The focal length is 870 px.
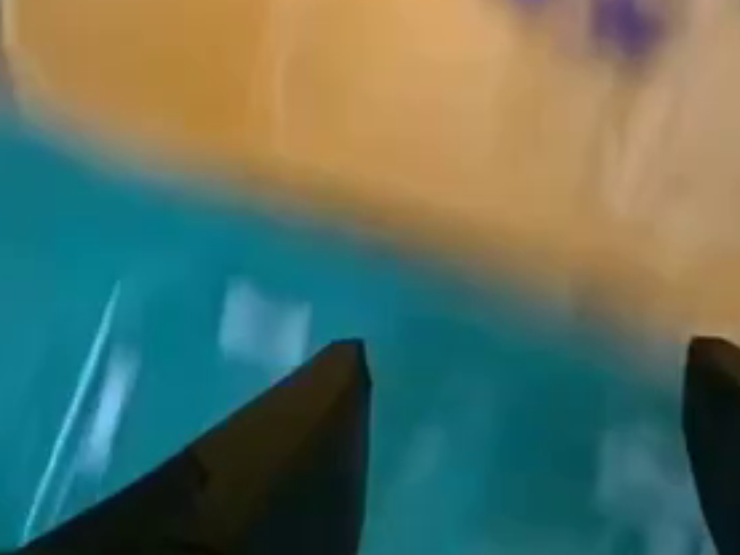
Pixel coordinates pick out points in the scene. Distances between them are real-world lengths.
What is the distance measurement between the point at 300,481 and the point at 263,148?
0.569ft

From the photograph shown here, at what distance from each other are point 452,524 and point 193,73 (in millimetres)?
130

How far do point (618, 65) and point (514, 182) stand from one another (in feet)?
0.128

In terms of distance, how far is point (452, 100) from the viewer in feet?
0.727

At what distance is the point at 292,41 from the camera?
0.239 metres

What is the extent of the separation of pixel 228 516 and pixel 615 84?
173mm

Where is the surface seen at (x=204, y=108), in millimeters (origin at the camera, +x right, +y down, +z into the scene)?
(-43, -45, 228)

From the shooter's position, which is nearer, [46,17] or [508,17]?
[46,17]

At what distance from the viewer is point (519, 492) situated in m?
0.203

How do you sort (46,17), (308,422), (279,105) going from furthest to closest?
(279,105) > (46,17) > (308,422)

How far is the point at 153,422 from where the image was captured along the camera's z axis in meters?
0.240

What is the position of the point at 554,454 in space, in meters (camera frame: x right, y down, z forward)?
(0.043, 0.041, 0.201)

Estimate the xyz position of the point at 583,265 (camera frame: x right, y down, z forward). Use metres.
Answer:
(0.052, -0.003, 0.204)

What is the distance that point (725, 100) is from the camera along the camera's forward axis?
197 millimetres

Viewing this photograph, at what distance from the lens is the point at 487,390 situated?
206mm

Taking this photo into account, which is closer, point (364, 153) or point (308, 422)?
point (308, 422)

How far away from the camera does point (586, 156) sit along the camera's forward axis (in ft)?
0.682

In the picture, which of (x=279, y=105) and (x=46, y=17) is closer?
(x=46, y=17)

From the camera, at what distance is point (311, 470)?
7.7 cm

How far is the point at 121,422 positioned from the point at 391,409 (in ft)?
0.254

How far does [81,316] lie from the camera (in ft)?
0.828

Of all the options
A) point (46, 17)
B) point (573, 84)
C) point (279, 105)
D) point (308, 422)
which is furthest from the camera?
point (279, 105)
